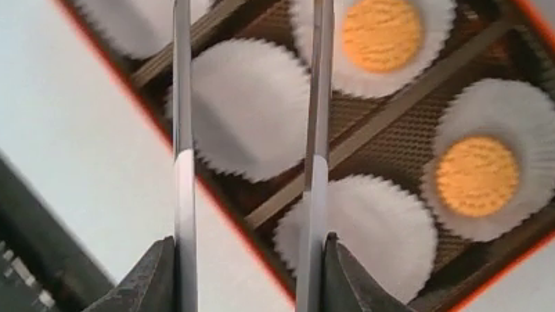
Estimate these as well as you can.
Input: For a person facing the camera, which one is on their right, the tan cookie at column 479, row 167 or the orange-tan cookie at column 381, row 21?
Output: the orange-tan cookie
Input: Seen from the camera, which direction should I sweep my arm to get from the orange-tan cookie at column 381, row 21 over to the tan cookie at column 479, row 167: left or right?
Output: right
